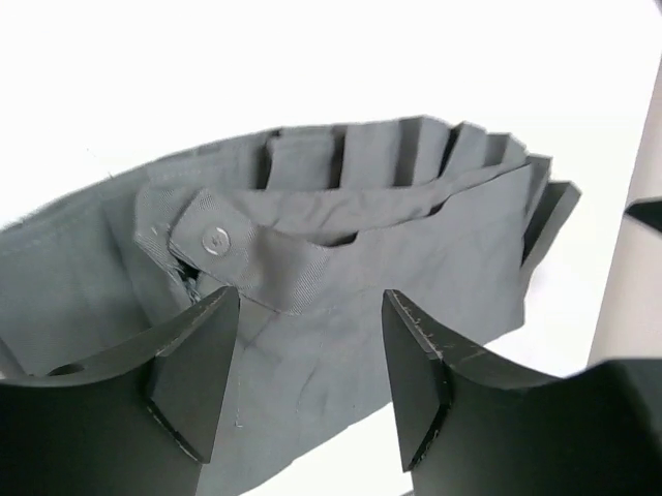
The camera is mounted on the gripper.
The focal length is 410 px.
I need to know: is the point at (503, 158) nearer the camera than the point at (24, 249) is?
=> no
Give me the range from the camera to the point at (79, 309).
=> It's 7.0 inches away.
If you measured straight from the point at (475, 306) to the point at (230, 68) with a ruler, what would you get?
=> Straight line: 11.1 inches.
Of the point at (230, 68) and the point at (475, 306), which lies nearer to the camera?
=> The point at (230, 68) is closest.
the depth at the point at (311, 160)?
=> The camera is 9.7 inches from the point at (311, 160).
